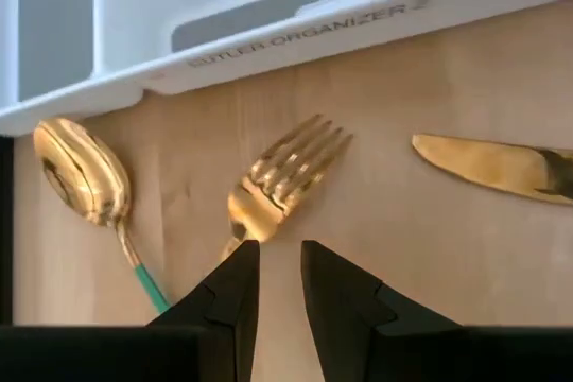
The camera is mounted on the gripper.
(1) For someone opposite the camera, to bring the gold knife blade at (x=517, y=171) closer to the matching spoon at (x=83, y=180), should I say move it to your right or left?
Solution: Right.
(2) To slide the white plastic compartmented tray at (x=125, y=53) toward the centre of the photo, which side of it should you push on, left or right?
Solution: Left.
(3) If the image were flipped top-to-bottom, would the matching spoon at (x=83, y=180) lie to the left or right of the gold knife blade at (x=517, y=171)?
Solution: Left.
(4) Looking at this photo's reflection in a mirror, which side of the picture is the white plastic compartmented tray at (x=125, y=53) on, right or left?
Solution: Right.
